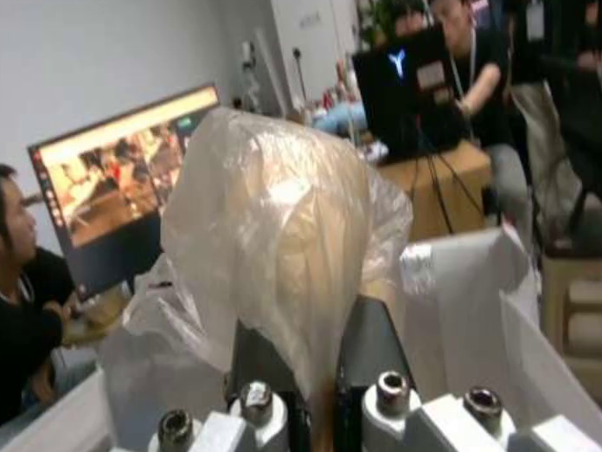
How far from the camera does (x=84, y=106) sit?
322.4 centimetres

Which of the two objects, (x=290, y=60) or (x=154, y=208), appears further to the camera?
(x=290, y=60)

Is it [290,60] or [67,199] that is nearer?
[67,199]

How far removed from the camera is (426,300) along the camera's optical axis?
0.29m

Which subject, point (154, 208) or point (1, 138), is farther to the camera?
point (1, 138)

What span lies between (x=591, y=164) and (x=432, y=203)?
19.62 inches

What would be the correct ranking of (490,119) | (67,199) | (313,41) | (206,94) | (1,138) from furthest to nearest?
(313,41)
(1,138)
(490,119)
(206,94)
(67,199)

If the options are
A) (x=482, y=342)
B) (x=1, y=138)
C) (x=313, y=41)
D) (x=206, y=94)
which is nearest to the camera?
(x=482, y=342)

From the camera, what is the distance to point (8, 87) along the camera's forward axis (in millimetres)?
2601

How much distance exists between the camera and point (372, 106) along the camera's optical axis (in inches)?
67.74

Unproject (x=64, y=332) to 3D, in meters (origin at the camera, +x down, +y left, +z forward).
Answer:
(0.271, 0.801, 1.347)

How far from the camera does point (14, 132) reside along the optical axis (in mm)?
2587

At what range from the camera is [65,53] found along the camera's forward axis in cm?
312.0

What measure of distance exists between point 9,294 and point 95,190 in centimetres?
43.9

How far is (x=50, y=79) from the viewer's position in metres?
2.94

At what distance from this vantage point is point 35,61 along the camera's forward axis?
2.83m

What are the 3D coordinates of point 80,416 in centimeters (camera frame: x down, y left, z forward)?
(8.6, 13.3, 23.8)

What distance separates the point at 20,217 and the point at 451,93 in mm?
1517

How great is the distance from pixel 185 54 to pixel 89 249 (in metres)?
4.06

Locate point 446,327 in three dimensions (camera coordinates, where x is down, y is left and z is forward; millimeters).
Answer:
(53, -99, 293)

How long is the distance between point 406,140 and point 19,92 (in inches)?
98.85

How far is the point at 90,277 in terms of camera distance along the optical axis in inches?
46.58

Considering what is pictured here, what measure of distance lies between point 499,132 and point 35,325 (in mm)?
2053
